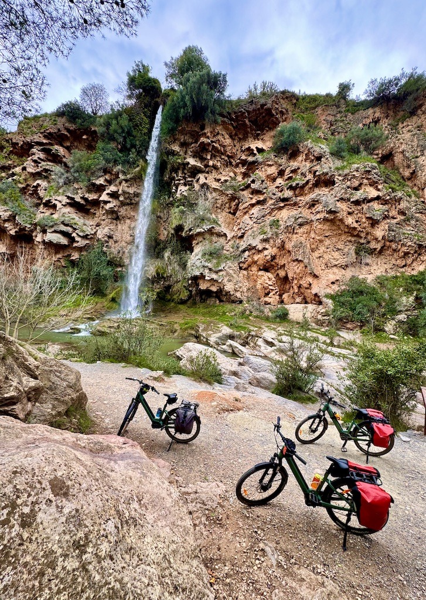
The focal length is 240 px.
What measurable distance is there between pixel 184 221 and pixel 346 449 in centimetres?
2348

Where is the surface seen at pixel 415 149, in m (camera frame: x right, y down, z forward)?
(16.49, -12.26, 19.42)

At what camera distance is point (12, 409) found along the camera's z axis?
273cm

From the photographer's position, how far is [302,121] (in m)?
25.5

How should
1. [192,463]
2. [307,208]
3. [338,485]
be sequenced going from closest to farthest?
[338,485], [192,463], [307,208]

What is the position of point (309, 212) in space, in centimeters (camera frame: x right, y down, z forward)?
(803, -727, 1989)

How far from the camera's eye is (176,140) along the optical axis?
27.2 metres

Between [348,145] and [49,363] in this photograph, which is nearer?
[49,363]

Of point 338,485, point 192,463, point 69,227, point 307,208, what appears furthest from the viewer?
point 69,227

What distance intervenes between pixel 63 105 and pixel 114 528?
41380 millimetres

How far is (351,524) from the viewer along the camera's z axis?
265 centimetres

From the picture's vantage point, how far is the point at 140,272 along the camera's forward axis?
84.4 ft

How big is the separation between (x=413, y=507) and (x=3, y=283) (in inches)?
415

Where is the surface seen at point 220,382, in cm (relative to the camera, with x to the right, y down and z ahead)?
(24, 284, 822)

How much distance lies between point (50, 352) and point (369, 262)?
2093cm

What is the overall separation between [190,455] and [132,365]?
5.18 m

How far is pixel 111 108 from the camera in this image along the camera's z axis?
94.8ft

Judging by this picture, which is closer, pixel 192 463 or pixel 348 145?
pixel 192 463

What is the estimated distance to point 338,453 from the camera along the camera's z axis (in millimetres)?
4395

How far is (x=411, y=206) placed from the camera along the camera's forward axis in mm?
17906

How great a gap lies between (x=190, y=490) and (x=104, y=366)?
6.13 meters

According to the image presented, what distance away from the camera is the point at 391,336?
12.5 m

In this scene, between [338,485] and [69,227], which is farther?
[69,227]
